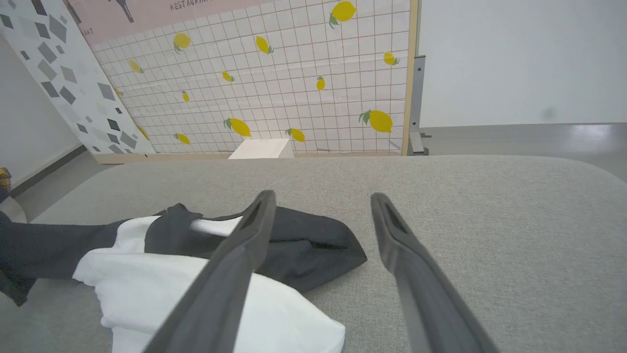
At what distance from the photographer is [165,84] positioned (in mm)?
998

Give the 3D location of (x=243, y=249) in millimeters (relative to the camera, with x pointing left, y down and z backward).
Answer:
(22, 24, -78)

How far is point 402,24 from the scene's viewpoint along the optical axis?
674 mm

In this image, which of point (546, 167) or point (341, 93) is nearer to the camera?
point (546, 167)

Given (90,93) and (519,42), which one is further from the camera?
(90,93)

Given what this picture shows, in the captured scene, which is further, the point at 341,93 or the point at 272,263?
the point at 341,93

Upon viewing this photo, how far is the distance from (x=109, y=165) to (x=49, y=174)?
525mm

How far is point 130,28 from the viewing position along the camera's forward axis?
0.876 m

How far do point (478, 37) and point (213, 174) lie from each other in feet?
3.069

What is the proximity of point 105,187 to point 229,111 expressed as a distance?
22.85 inches

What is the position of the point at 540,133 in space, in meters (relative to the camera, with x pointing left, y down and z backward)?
(-0.901, -0.161, -0.918)

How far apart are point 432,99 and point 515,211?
30.48 inches

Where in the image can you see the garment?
[162,274]

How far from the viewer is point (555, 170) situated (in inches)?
13.47

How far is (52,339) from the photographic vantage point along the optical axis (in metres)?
0.252

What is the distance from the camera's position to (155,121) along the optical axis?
1141mm

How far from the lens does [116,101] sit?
43.80 inches

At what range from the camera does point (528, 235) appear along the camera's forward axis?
260mm
